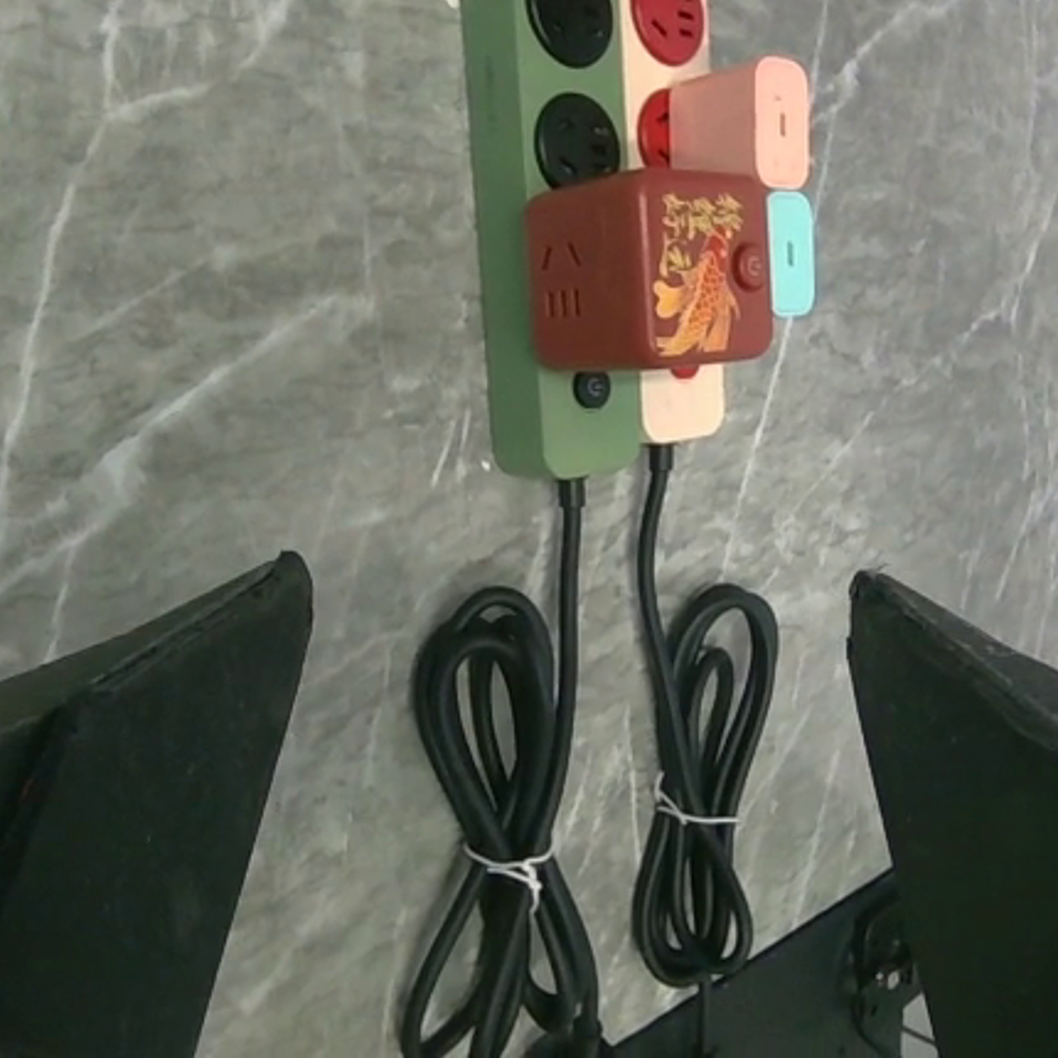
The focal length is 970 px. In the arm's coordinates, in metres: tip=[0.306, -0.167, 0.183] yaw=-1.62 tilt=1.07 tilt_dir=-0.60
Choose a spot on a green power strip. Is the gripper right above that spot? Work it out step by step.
Green power strip: pixel (544, 431)
Where the gripper would land: (181, 517)
Error right in the picture ≈ 0.108 m
Error up in the picture ≈ 0.026 m
Picture right, in the arm's axes = (cos(yaw), sin(yaw)) = (cos(-1.62), sin(-1.62)) = (-0.049, -0.999)
Picture up, in the arm's axes = (-sin(yaw), cos(yaw)) = (0.999, -0.049)
Move = error right × picture right + error up × picture up = 0.108 × (-0.049, -0.999) + 0.026 × (0.999, -0.049) = (0.021, -0.109) m
New position = tip + move = (0.306, -0.167) + (0.021, -0.109) = (0.327, -0.276) m
Distance to move = √(0.021² + (-0.109)²) = 0.111 m
Lined up (within 0.02 m)? 0.111 ≥ 0.02, so no
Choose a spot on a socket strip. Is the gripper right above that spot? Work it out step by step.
Socket strip: pixel (680, 407)
Where the gripper would land: (181, 517)
Error right in the picture ≈ 0.172 m
Error up in the picture ≈ 0.037 m
Picture right, in the arm's axes = (cos(yaw), sin(yaw)) = (cos(-1.62), sin(-1.62)) = (-0.049, -0.999)
Picture up, in the arm's axes = (-sin(yaw), cos(yaw)) = (0.999, -0.049)
Move = error right × picture right + error up × picture up = 0.172 × (-0.049, -0.999) + 0.037 × (0.999, -0.049) = (0.029, -0.174) m
New position = tip + move = (0.306, -0.167) + (0.029, -0.174) = (0.335, -0.341) m
Distance to move = √(0.029² + (-0.174)²) = 0.176 m
Lined up (within 0.02 m)? 0.176 ≥ 0.02, so no
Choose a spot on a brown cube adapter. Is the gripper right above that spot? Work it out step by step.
Brown cube adapter: pixel (648, 257)
Where the gripper would land: (181, 517)
Error right in the picture ≈ 0.093 m
Error up in the picture ≈ 0.075 m
Picture right, in the arm's axes = (cos(yaw), sin(yaw)) = (cos(-1.62), sin(-1.62)) = (-0.049, -0.999)
Picture up, in the arm's axes = (-sin(yaw), cos(yaw)) = (0.999, -0.049)
Move = error right × picture right + error up × picture up = 0.093 × (-0.049, -0.999) + 0.075 × (0.999, -0.049) = (0.070, -0.097) m
New position = tip + move = (0.306, -0.167) + (0.070, -0.097) = (0.376, -0.264) m
Distance to move = √(0.070² + (-0.097)²) = 0.120 m
Lined up (within 0.02 m)? 0.120 ≥ 0.02, so no
